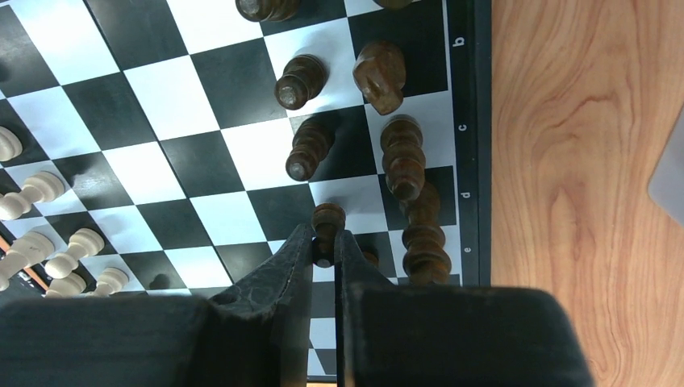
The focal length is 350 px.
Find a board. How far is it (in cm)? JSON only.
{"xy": [141, 110], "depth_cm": 15.0}
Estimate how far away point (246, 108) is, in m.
0.143
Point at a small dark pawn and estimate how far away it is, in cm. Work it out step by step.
Location: (402, 136)
Endpoints: (383, 160), (424, 157)
Size in the image = sqrt((424 - 383)^2 + (160 - 157)^2) = 41 px
Physical size: about 1.4 cm
Depth = focal length * physical size / size in the image = 350 * 1.4 / 41 = 12.0 cm
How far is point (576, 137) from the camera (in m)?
0.146
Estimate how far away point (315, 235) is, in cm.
15.2
